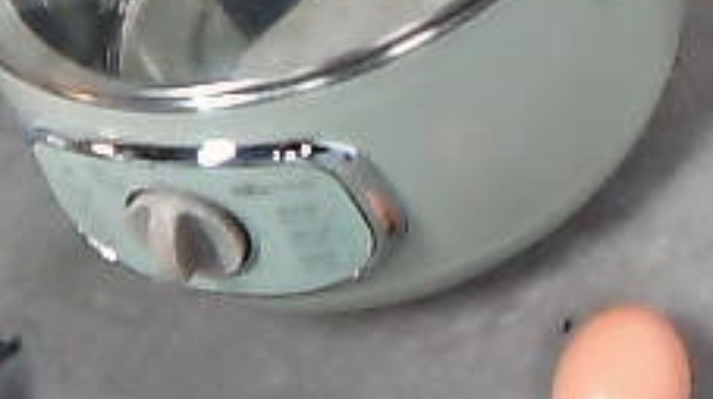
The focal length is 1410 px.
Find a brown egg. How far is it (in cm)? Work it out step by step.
Pixel: (626, 372)
Edge pixels: (551, 395), (689, 395)
Size in the image = 689 - 551 = 138 px
Physical size: about 4.3 cm
Depth = focal length * physical size / size in the image = 1410 * 4.3 / 138 = 43.9 cm
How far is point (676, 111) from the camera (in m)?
0.538
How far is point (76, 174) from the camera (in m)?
0.438
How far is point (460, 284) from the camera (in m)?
0.507
